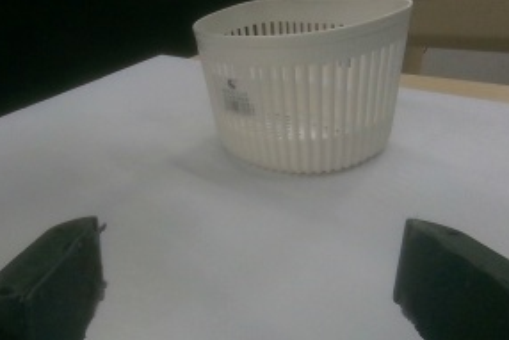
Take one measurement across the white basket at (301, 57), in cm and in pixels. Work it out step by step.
Physical size: about 13.4 cm
Opposite edges: (210, 87), (398, 84)
Size in the image = sqrt((398 - 210)^2 + (87 - 84)^2) = 188 px
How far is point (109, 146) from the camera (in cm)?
38.8
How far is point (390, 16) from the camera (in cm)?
23.1
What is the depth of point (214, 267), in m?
0.23
